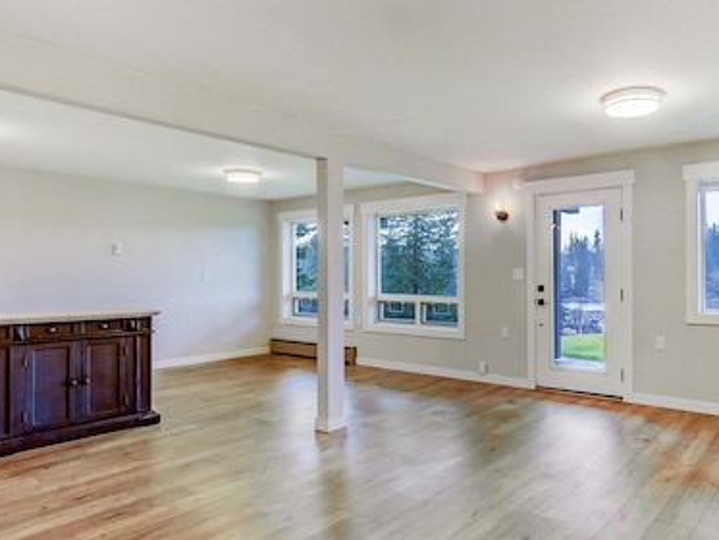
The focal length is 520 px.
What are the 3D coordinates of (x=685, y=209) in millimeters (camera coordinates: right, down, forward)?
(2890, -542, 4156)

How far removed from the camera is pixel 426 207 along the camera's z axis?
6325 mm

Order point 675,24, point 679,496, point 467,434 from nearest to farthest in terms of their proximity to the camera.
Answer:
1. point 675,24
2. point 679,496
3. point 467,434

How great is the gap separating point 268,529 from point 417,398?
2.69 metres

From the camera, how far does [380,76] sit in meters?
3.03

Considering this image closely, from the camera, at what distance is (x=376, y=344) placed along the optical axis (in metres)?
6.92

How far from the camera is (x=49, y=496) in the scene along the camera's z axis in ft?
10.5

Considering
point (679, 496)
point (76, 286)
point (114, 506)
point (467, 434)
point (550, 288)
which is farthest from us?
point (76, 286)

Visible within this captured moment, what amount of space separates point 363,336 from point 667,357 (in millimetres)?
3899

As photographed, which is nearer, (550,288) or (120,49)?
(120,49)

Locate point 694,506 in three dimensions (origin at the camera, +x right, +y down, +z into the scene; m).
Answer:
(1.75, 1.24, 2.42)

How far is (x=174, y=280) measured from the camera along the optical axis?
301 inches

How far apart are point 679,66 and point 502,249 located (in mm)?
3115

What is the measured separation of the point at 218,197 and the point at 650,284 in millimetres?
6106

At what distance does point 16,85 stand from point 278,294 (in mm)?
5908

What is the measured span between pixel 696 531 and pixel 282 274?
6.97 metres

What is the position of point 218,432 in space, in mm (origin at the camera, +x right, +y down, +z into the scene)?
(-1042, 1268, 4265)

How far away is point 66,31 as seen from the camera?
2720 mm

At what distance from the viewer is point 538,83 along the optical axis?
118 inches

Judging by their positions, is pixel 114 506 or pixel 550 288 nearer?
pixel 114 506

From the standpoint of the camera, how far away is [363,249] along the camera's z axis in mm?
7052

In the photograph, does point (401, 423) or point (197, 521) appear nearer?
point (197, 521)

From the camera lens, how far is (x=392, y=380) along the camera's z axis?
5.95 meters
